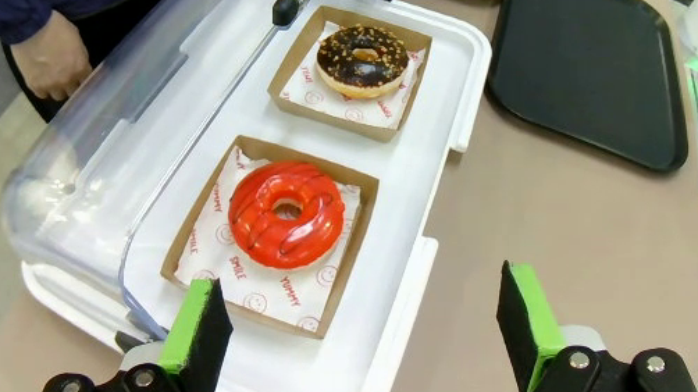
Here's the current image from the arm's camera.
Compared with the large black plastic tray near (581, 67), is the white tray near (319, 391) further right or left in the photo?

Left

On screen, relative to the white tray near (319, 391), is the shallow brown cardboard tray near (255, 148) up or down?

Up

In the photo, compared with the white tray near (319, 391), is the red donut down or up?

Up

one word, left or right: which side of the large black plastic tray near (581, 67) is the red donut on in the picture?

Left

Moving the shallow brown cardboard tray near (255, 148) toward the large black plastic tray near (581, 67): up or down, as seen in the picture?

Up

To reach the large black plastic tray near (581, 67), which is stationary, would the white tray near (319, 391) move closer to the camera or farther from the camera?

Farther

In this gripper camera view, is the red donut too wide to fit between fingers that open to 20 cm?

No

